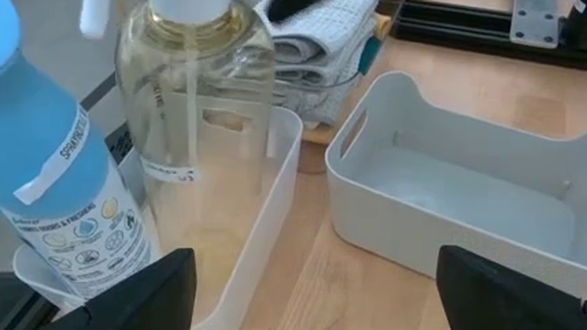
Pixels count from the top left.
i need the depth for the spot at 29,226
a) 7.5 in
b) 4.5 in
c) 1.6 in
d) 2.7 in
a
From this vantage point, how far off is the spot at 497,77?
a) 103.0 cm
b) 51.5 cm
b
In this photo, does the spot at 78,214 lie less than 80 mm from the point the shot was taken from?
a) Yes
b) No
b
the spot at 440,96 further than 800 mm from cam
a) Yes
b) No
b
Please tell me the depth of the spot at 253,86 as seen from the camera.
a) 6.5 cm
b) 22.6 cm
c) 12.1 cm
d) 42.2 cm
b
